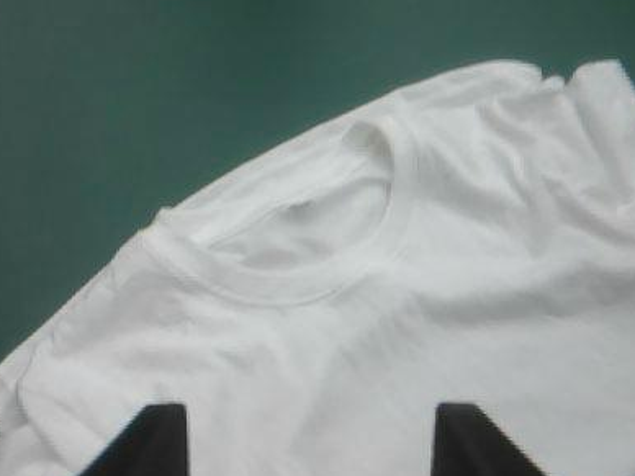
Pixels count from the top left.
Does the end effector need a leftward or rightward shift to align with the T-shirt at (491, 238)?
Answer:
right
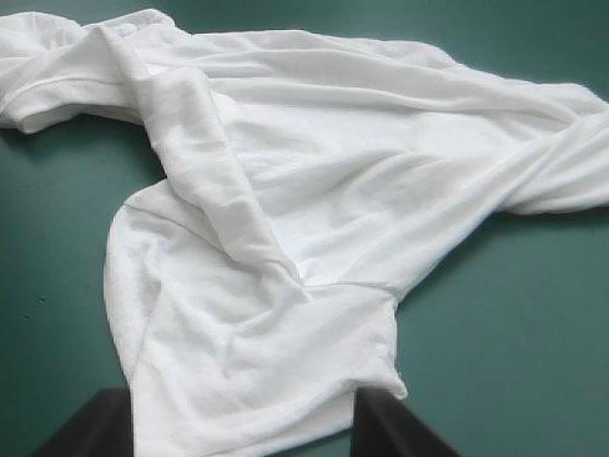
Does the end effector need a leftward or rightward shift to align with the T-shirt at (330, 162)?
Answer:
right
